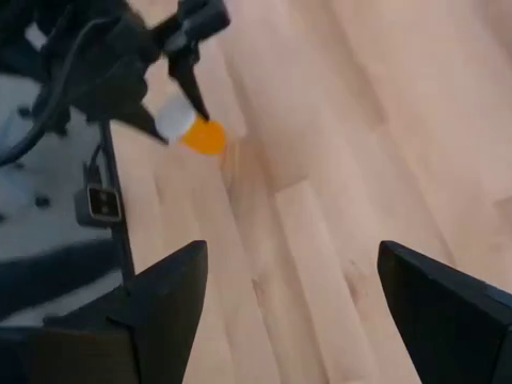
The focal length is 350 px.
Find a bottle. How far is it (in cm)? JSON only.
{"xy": [185, 128], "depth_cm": 32.4}
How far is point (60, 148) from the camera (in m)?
1.83
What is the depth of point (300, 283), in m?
0.34
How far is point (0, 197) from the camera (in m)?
1.94
